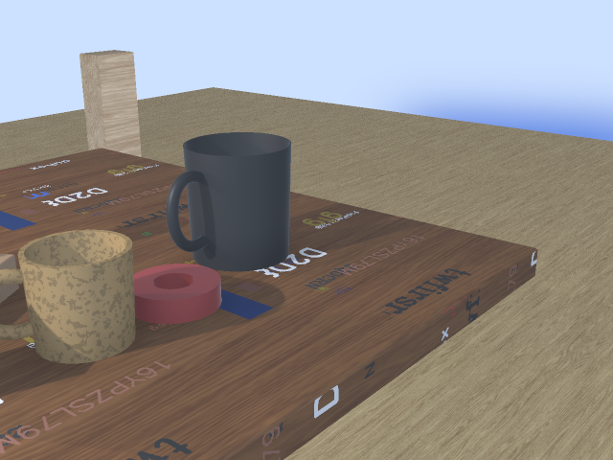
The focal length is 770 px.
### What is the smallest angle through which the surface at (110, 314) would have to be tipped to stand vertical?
3 degrees

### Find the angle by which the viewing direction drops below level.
19 degrees

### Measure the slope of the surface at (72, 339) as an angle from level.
87 degrees

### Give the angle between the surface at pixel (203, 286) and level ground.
0 degrees

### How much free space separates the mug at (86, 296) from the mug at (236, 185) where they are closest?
3 inches

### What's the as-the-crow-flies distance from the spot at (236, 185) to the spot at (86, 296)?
7 inches

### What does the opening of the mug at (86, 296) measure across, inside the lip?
3 inches

